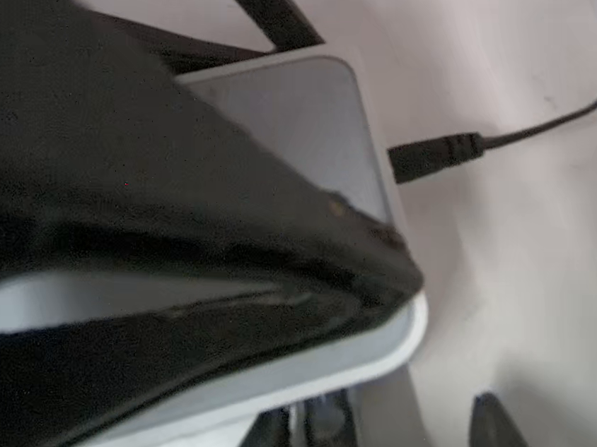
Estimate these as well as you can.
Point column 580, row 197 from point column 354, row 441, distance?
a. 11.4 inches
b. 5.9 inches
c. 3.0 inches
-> c
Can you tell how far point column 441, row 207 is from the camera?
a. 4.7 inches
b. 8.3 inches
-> a
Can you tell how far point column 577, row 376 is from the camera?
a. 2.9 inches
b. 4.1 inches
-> b
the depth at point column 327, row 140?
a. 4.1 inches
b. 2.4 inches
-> a
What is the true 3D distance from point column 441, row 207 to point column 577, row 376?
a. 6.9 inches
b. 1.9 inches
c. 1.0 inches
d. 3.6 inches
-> b
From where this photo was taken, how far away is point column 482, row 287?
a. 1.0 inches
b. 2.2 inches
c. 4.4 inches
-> c
